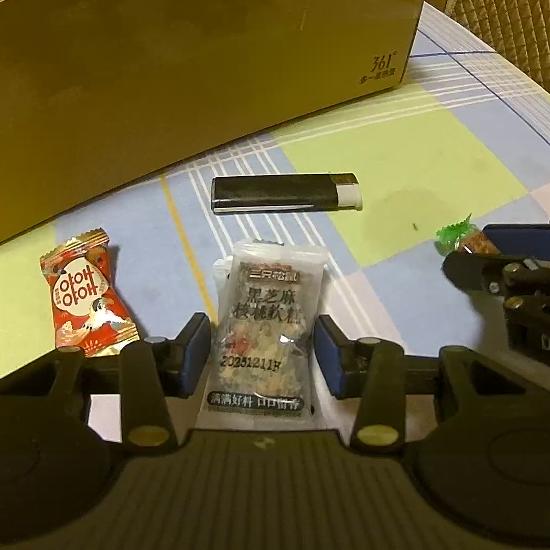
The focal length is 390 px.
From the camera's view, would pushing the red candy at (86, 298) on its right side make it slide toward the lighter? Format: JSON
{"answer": "no"}
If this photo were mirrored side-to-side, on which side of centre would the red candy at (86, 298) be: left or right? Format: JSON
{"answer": "right"}
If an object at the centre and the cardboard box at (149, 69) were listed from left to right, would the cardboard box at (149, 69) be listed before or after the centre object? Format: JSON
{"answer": "before"}
